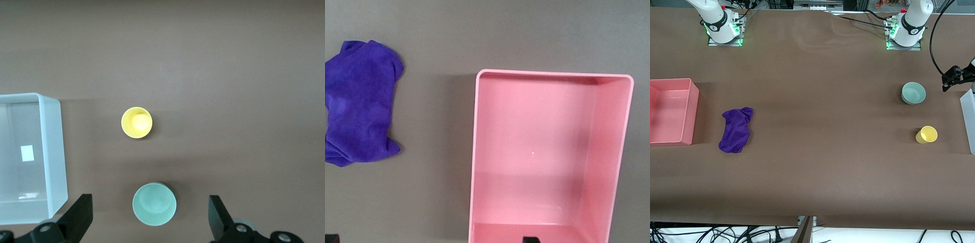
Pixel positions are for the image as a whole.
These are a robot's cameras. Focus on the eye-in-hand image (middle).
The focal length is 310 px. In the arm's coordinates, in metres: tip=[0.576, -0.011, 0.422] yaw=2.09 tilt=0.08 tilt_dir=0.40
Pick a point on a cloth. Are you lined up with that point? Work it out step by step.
Cloth: pixel (359, 114)
Where the gripper would land: (449, 118)
Error right in the picture ≈ -0.162 m
Error up in the picture ≈ 0.012 m
Picture right, in the arm's axes = (cos(yaw), sin(yaw)) = (cos(2.09), sin(2.09)) = (-0.496, 0.868)
Picture up, in the arm's axes = (-sin(yaw), cos(yaw)) = (-0.868, -0.496)
Move = error right * picture right + error up * picture up = -0.162 * (-0.496, 0.868) + 0.012 * (-0.868, -0.496) = (0.070, -0.147) m
Goal = tip + move = (0.576, -0.011) + (0.070, -0.147) = (0.646, -0.158) m
Length of the move = sqrt(0.070^2 + (-0.147)^2) = 0.163 m
Lined up (within 0.02 m)? 0.163 >= 0.02, so no
